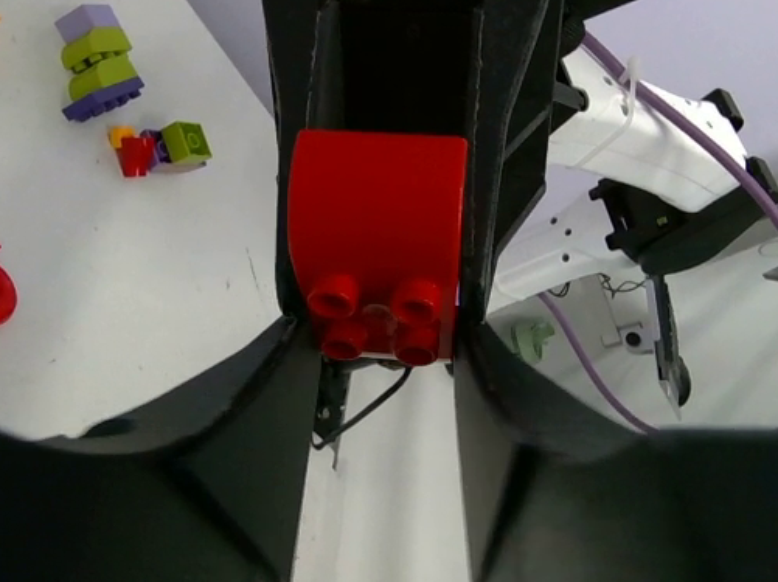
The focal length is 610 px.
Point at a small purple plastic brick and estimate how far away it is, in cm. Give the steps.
Pixel: (86, 19)
Edge pixels: (58, 29), (113, 12)
Span in the image = √((113 - 58)² + (29 - 12)²) = 58 px
Real span ≈ 4.3 cm
Depth = focal length · real span / span in the image = 610 · 4.3 / 58 = 45.2 cm
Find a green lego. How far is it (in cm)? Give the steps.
Pixel: (185, 140)
Edge pixels: (179, 122), (192, 163)
Span in the image = √((192 - 179)² + (163 - 122)²) = 43 px
Real span ≈ 3.6 cm
Depth = focal length · real span / span in the image = 610 · 3.6 / 43 = 51.1 cm
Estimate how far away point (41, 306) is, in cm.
37.8
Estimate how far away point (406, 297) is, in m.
0.109
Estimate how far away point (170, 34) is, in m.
0.610
